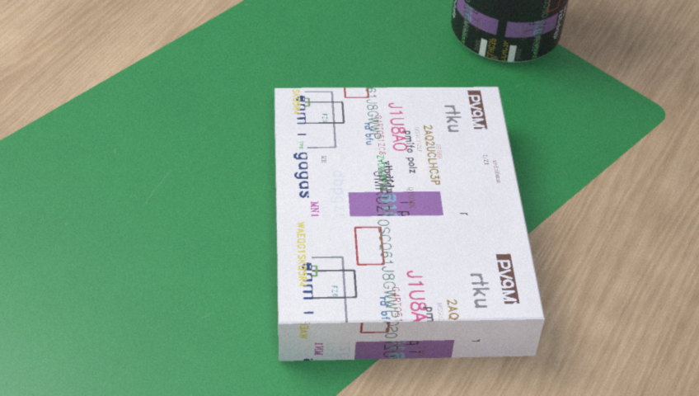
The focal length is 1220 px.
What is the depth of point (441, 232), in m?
0.65
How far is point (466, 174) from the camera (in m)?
0.68
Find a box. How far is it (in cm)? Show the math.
Location: (400, 227)
Opposite edges: (276, 224), (524, 220)
Size in the image = √((524 - 276)² + (224 - 220)²) = 248 px
Real size ≈ 13.4 cm
Distance from the camera = focal length · real size / size in the image = 1220 · 13.4 / 248 = 65.9 cm
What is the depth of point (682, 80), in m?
0.79
